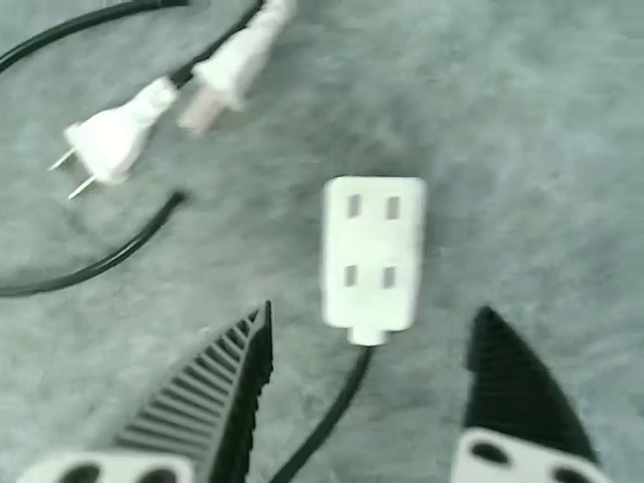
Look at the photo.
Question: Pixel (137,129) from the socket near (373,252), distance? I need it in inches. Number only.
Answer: 3.3

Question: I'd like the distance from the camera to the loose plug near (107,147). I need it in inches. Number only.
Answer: 5.7

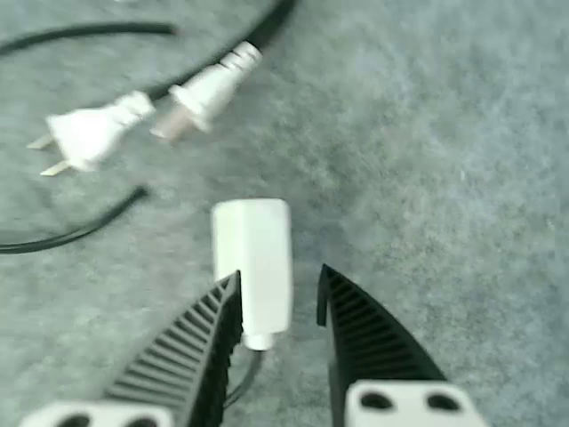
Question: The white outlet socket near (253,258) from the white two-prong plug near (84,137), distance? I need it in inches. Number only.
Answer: 3.0

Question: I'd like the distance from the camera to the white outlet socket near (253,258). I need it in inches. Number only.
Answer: 5.8

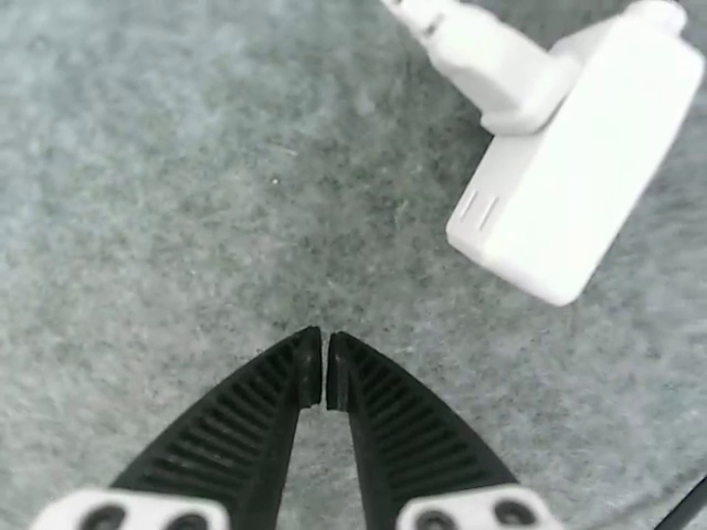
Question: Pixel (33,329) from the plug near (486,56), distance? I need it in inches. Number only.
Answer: 4.7

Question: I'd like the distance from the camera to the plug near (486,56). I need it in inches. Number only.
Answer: 3.2

